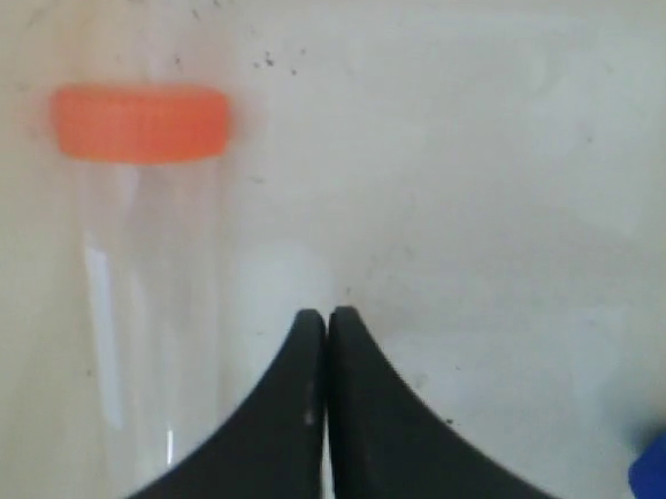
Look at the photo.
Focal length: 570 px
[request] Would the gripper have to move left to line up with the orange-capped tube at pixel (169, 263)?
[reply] yes
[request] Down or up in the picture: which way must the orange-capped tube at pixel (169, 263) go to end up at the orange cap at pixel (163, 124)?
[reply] up
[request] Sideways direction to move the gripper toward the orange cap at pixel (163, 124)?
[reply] left
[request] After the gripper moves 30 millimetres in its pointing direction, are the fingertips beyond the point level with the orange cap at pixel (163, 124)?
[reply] yes
